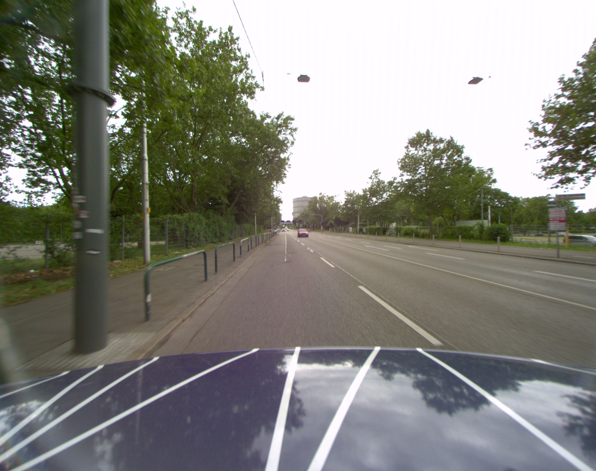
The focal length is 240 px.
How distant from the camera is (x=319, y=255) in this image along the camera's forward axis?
538 inches

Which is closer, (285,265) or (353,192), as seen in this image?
(285,265)

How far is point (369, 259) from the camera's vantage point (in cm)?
1167

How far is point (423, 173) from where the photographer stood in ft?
88.5

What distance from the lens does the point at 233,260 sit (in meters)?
10.8

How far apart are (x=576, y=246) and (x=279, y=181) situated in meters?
24.8

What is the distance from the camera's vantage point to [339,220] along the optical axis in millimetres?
63517

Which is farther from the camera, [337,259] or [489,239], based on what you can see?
[489,239]

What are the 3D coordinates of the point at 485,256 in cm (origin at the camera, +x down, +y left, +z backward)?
(121, -1070, -1353)

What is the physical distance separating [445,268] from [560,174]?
867 centimetres

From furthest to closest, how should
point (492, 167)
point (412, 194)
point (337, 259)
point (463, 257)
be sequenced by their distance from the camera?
point (492, 167)
point (412, 194)
point (463, 257)
point (337, 259)

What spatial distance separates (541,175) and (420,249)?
7.77m

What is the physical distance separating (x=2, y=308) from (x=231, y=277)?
4933 millimetres

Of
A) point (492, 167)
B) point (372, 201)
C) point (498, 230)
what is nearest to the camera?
point (498, 230)

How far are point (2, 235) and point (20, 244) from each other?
0.54 m

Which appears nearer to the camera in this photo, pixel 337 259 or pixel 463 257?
pixel 337 259

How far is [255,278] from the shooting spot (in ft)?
26.8

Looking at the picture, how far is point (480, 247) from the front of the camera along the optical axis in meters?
17.4

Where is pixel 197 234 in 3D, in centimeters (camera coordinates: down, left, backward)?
(-5, 710, -1661)

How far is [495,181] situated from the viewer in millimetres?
41471

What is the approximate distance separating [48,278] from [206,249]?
28.0 feet

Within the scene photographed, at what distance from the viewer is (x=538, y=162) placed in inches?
454

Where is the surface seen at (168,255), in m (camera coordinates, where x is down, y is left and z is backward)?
(1.08, 7.06, -12.90)
